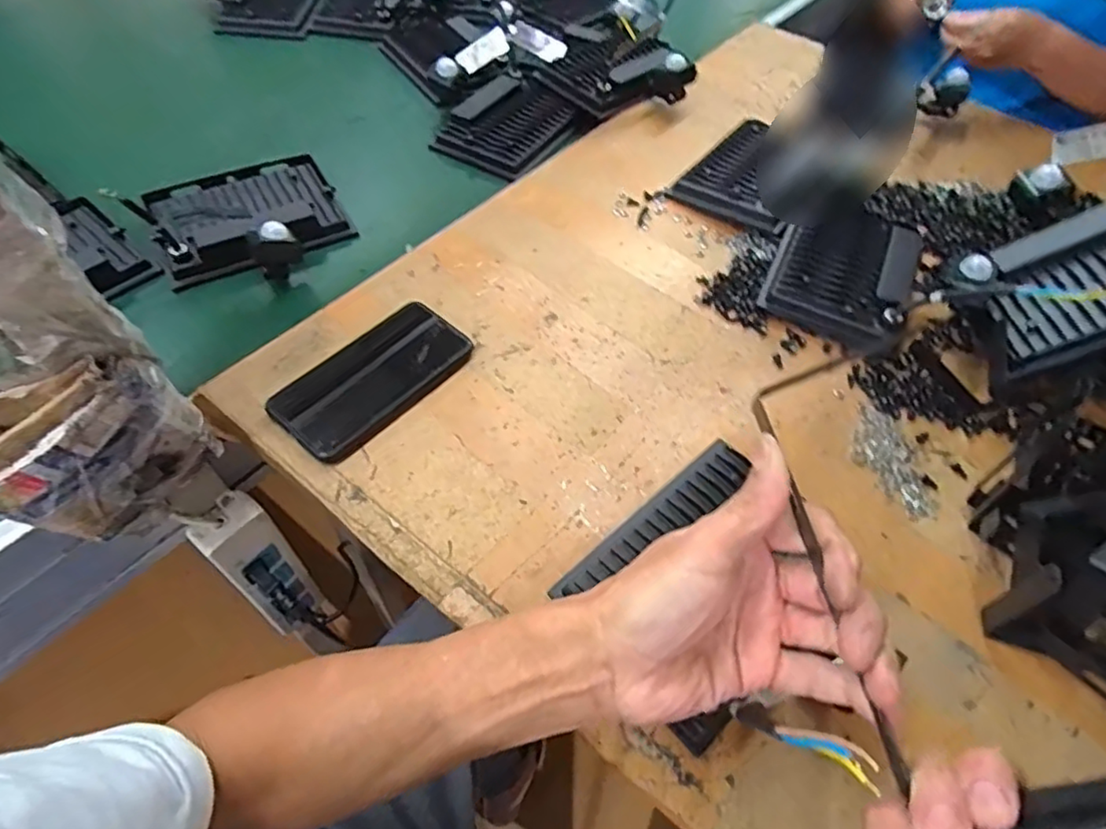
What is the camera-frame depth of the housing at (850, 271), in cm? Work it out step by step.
Edges: (779, 246), (909, 300)
True size across the view ~ 13.7 cm
Size in the image = sqrt((909 - 779)**2 + (300 - 246)**2) = 141 px
Focal length ~ 620 px
Depth = focal length * true size / size in the image = 620 * 13.7 / 141 = 60.2 cm
